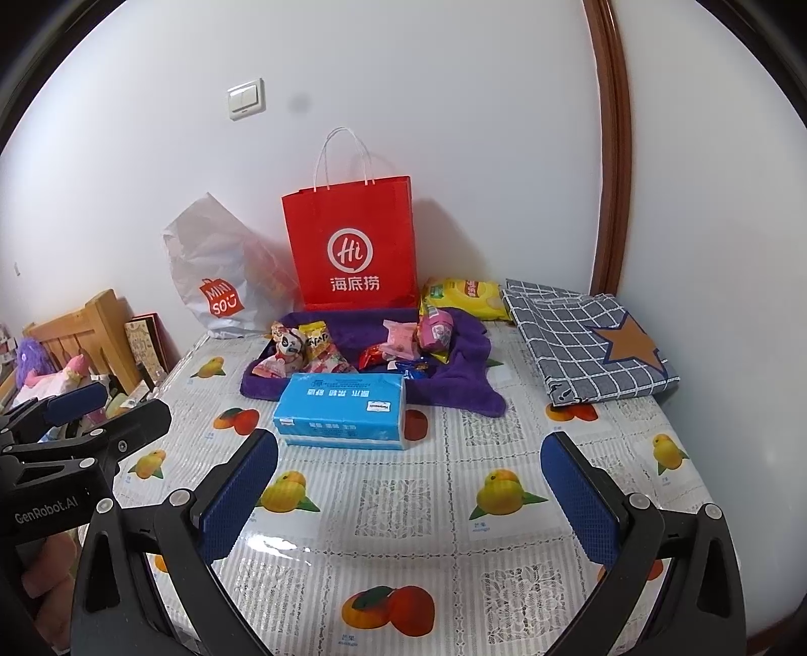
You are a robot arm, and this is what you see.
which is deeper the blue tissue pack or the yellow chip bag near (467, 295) the yellow chip bag
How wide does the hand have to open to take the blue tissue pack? roughly 3.7 inches
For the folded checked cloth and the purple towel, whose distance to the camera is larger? the folded checked cloth
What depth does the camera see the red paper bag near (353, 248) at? roughly 20.7 inches
